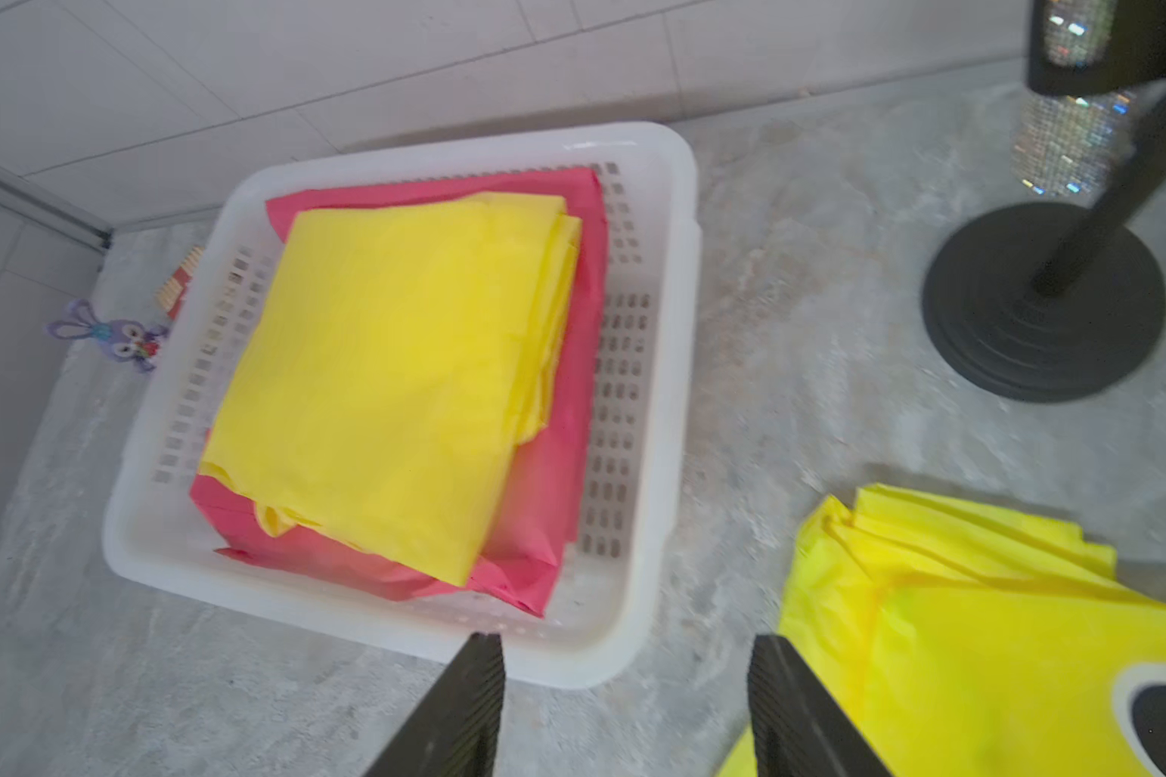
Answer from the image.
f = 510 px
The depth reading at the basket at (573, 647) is 218 millimetres.
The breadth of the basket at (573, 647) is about 272 millimetres.
